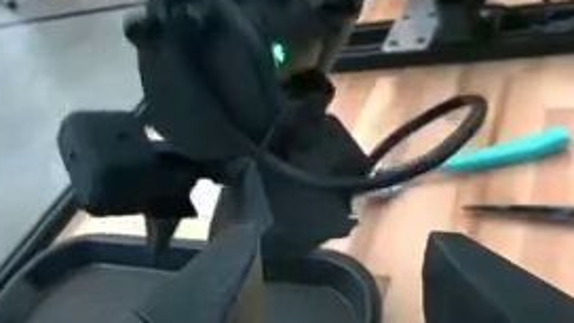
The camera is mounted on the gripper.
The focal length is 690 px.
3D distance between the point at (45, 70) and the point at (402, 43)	301.1 centimeters
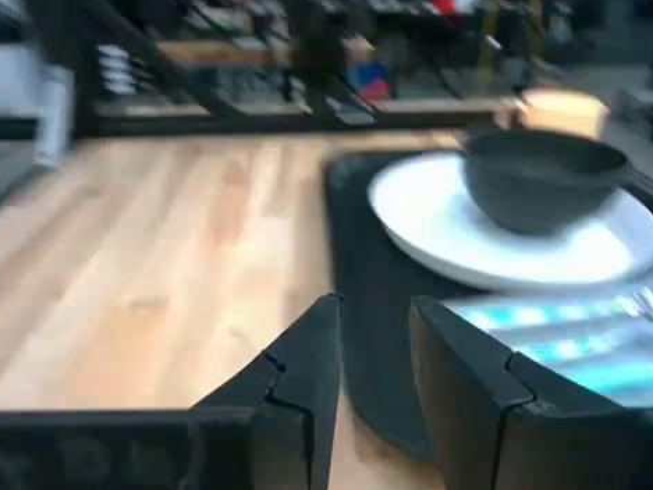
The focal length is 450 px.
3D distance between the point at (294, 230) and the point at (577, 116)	34.9 centimeters
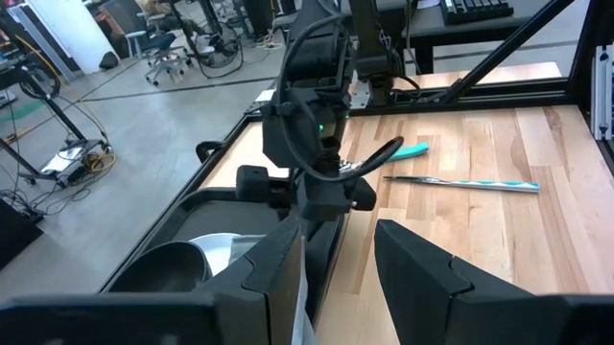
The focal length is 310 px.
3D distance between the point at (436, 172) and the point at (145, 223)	202.7 centimeters
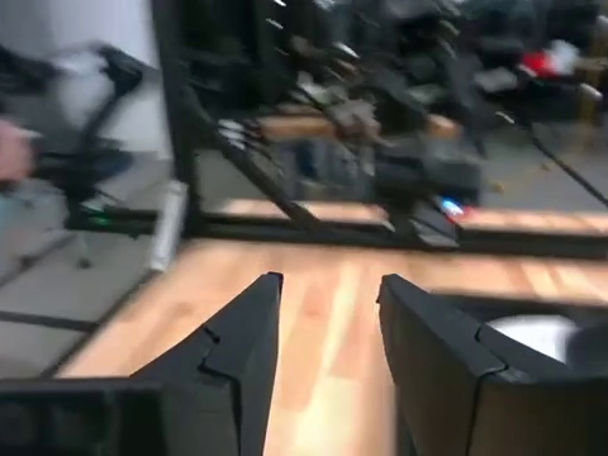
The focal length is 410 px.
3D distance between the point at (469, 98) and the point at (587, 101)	442.7 centimeters
